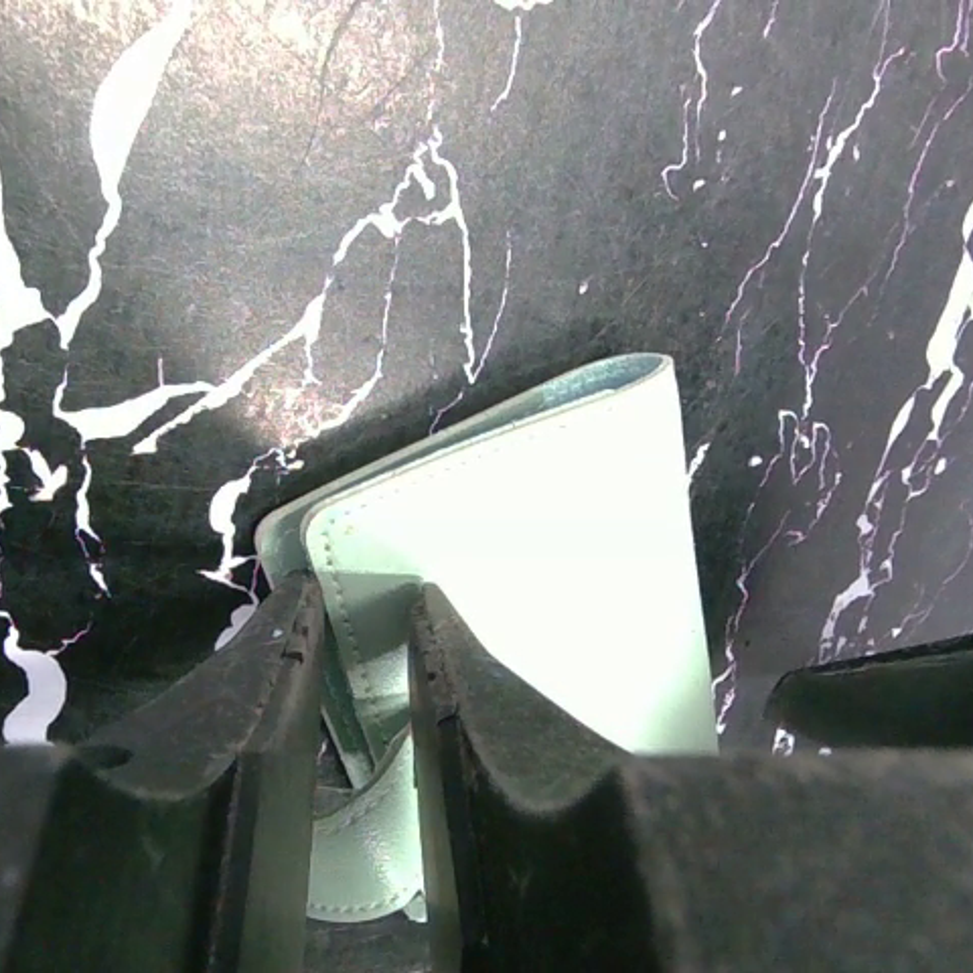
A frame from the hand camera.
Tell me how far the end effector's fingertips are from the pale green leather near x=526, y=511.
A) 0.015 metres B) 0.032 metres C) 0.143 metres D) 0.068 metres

B

